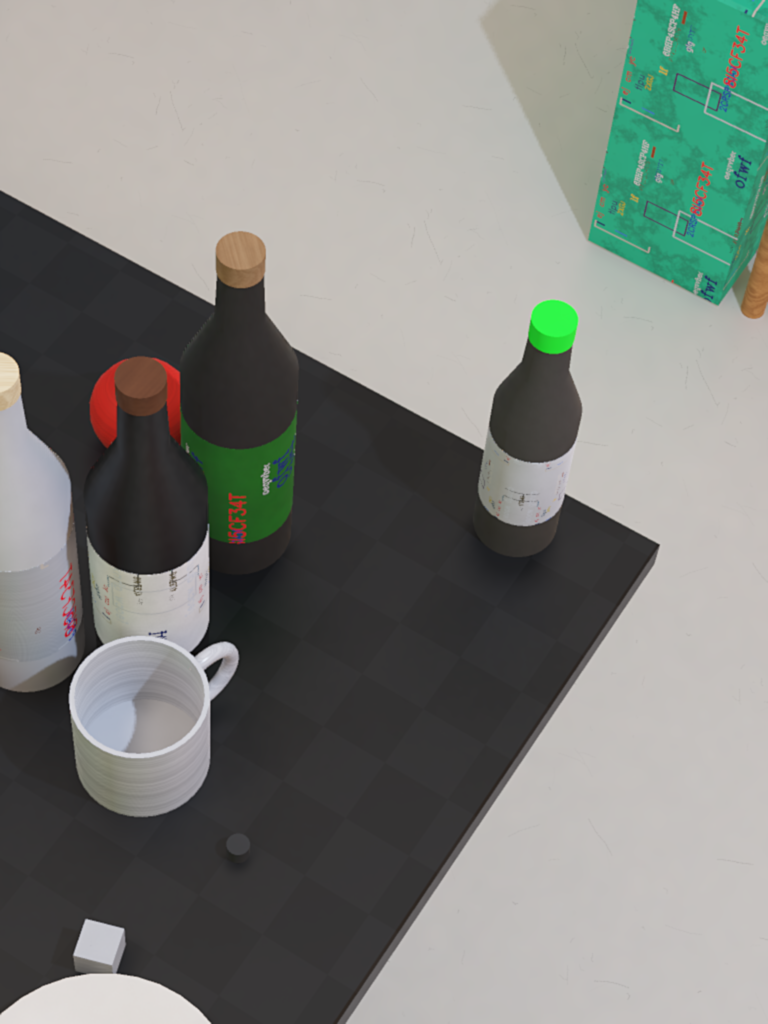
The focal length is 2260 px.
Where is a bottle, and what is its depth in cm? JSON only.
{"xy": [147, 522], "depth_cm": 135.6}
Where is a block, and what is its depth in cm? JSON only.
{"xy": [99, 948], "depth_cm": 138.9}
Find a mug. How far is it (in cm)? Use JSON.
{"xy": [142, 717], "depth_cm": 150.3}
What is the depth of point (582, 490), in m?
2.45
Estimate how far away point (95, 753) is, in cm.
141.2
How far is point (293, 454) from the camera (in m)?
1.50
